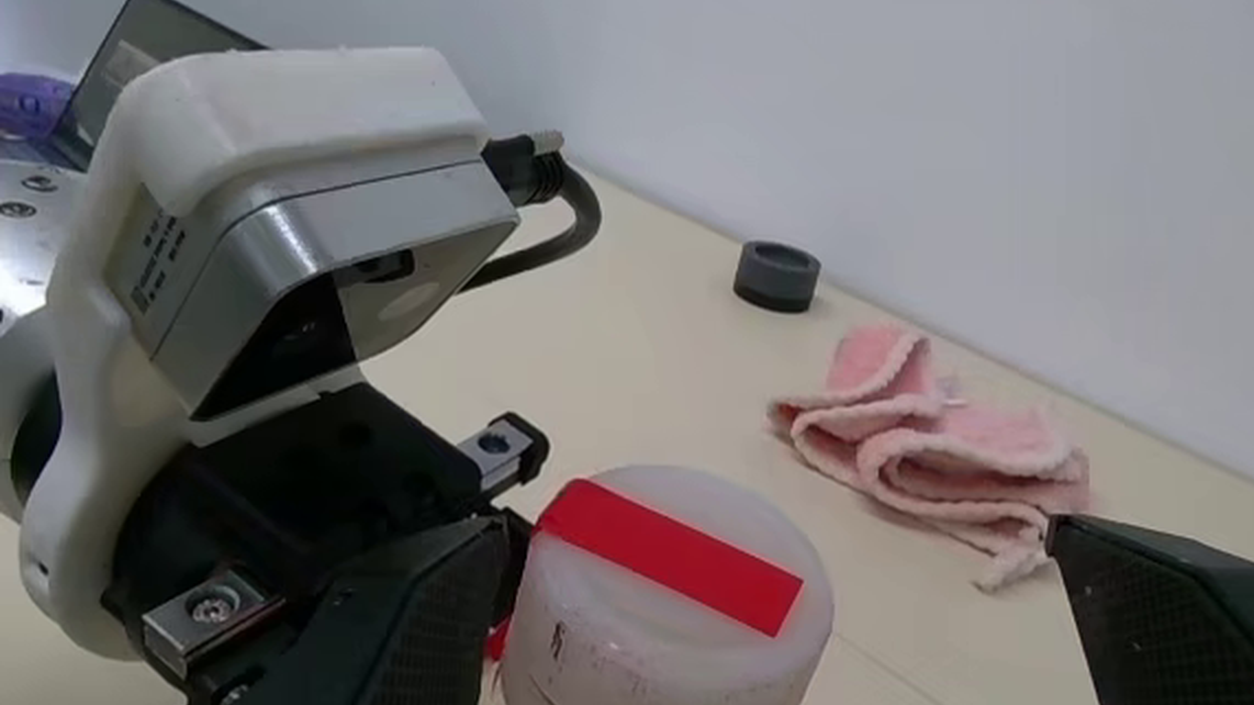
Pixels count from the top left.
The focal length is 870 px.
For a robot that picked up the pink cloth near (982, 473), which way would it carry it to reach the red strip, left or right in the frame? -> left
To bring the wide white cap near (646, 697) to the pink cloth near (982, 473), is the motion to the right or to the left in the image? -> right
in terms of distance from the camera, is the wide white cap near (646, 697) farther or closer than the pink cloth near (982, 473)? -> closer
